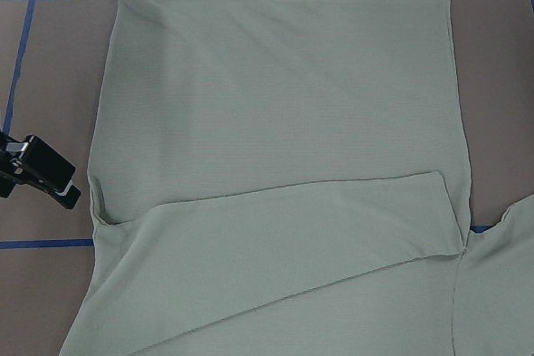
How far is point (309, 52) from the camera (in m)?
0.954
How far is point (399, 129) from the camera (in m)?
0.902
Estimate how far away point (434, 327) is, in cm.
78.7
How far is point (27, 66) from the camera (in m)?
0.922
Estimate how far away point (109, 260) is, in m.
0.794
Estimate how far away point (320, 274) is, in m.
0.807
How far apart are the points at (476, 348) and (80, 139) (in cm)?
60.4
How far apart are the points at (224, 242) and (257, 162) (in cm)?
12.3
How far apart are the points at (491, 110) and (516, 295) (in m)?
0.275
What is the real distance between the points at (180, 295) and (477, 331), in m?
0.378
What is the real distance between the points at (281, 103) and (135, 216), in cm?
25.9
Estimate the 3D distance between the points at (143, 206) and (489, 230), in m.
0.464
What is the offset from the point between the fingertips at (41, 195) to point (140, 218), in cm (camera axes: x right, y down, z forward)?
5.6, 4.2, 16.2
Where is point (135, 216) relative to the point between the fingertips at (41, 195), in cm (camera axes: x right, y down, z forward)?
4.7, 3.9, 16.7
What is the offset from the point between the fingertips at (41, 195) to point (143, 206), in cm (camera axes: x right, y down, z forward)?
5.6, 2.7, 17.3
